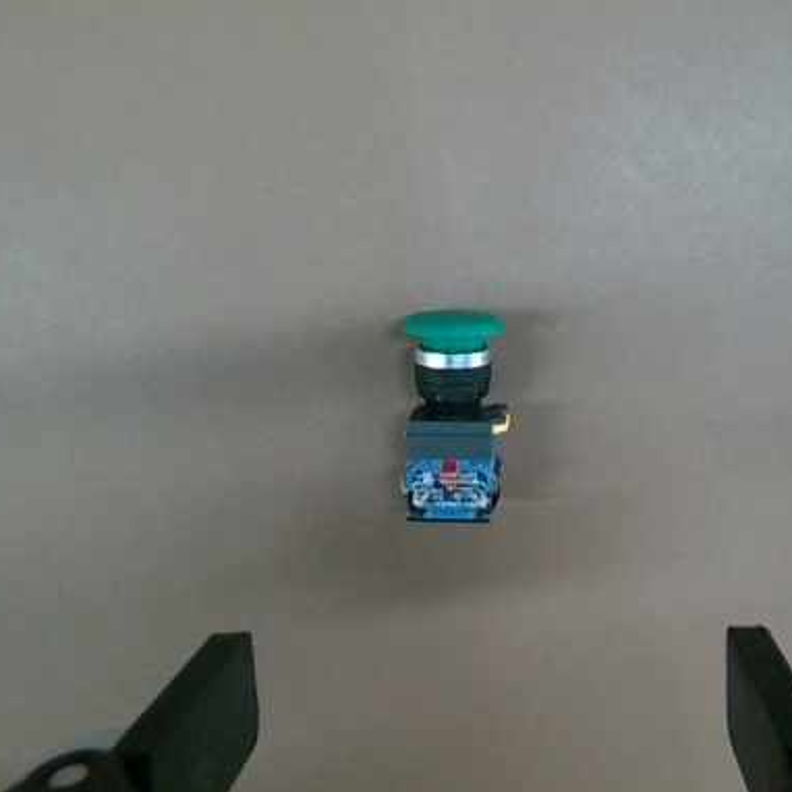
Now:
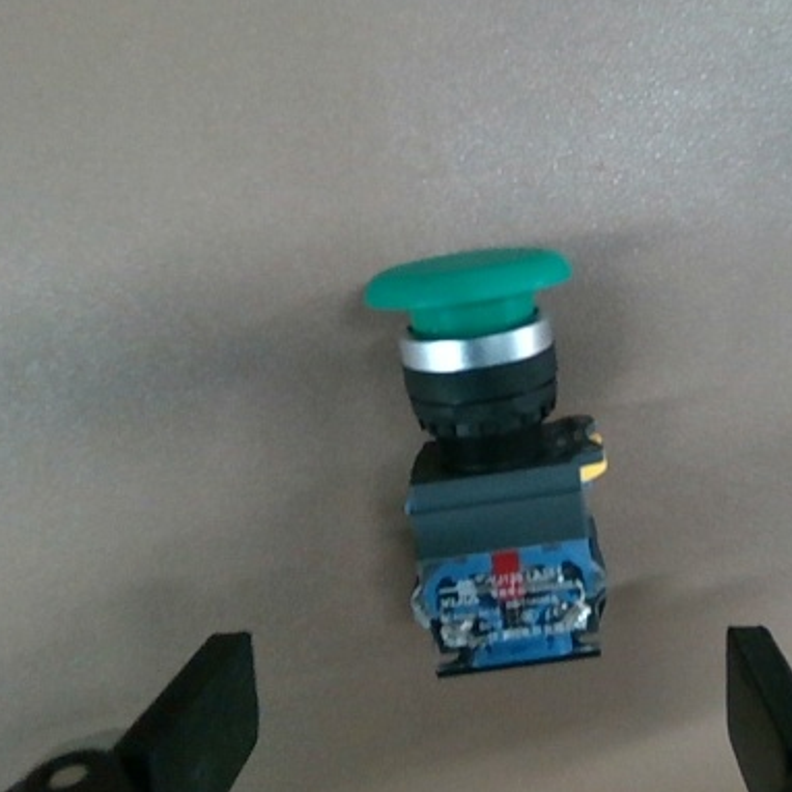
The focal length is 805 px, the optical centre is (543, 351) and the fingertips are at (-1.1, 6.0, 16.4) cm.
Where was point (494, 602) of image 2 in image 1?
[440, 486]
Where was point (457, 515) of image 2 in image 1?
[429, 439]
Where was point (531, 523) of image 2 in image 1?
[465, 449]
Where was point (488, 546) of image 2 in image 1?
[442, 457]
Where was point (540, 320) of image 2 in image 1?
[486, 350]
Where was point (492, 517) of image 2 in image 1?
[446, 443]
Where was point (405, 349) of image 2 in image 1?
[417, 354]
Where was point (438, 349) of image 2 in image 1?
[433, 356]
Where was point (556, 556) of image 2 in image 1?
[475, 467]
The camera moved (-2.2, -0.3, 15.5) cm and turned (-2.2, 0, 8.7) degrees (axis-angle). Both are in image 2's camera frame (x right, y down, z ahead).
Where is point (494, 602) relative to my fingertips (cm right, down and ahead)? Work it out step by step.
Same point in image 1: (440, 486)
Lens distortion: small
With the camera's turn undone = (440, 486) rotated by (2.2, 0, -8.7) degrees = (460, 468)
Disparity in y = 468 - 602 = -134 px
Pixels from centre = 468 - 351 = 117 px
Depth = (focal length · move down - pixels from centre · move ahead) / disparity = (805 · (-0.3) - 117 · 15.5) / (-134) = (-241.5 - 1813.5) / (-134) = -2055 / (-134) = 15.3 cm
Right of the camera = (x - centre x) · depth / focal length = (494 - 543) · 15.3 / 805 = -0.9 cm
Down from the camera = (y - centre y) · depth / focal length = (602 - 351) · 15.3 / 805 = 4.8 cm
From the fingertips = (right, down, depth) - fingertips = (-0.9, 4.8, 15.3) - (-1.1, 6.0, 16.4) = (0.2, -1.2, -1.1) cm
Between the fingers? maybe
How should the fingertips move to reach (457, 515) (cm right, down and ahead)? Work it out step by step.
Same point in image 1: (429, 439)
Lens distortion: small
With the camera's turn undone = (429, 439) rotated by (2.2, 0, -8.7) degrees = (442, 424)
Disparity in y = 424 - 515 = -91 px
Pixels from centre = 424 - 351 = 73 px
Depth = (focal length · move down - pixels from centre · move ahead) / disparity = (805 · (-0.3) - 73 · 15.5) / (-91) = (-241.5 - 1131.5) / (-91) = -1373 / (-91) = 15.1 cm
Right of the camera = (x - centre x) · depth / focal length = (457 - 543) · 15.1 / 805 = -1.6 cm
Down from the camera = (y - centre y) · depth / focal length = (515 - 351) · 15.1 / 805 = 3.1 cm
From the fingertips = (right, down, depth) - fingertips = (-1.6, 3.1, 15.1) - (-1.1, 6.0, 16.4) = (-0.5, -2.9, -1.3) cm
Between the fingers? no
